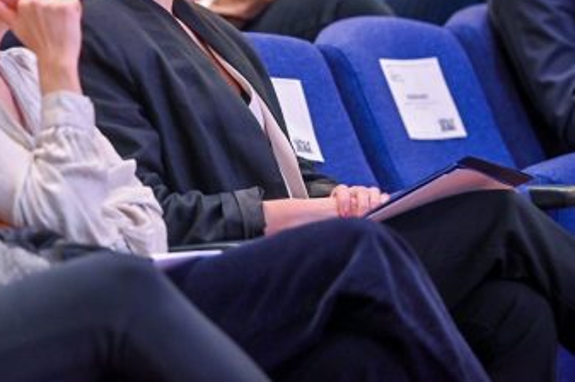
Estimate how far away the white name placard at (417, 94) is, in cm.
594.8
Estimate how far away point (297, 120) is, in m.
5.48
